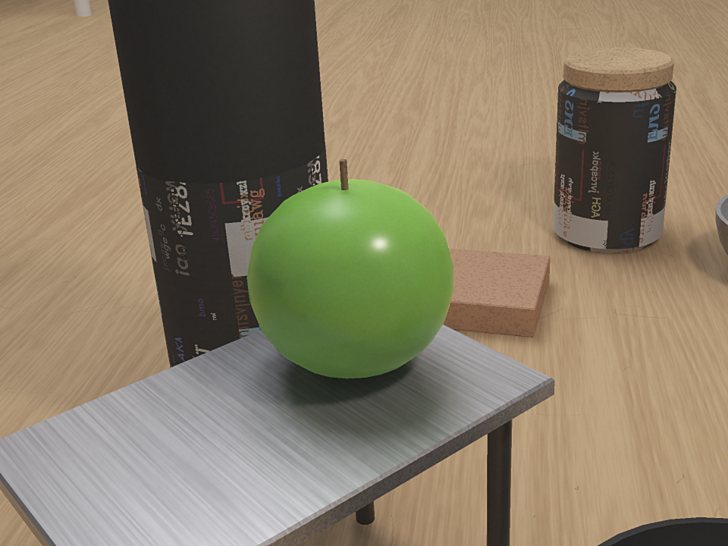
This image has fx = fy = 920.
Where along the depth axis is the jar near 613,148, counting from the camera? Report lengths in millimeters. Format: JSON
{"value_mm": 626}
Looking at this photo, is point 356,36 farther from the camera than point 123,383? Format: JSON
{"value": true}
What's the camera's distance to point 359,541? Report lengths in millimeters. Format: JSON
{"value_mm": 410}
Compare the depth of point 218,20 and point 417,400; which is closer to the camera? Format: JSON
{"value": "point 417,400"}
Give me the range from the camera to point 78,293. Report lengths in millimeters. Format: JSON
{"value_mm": 654}
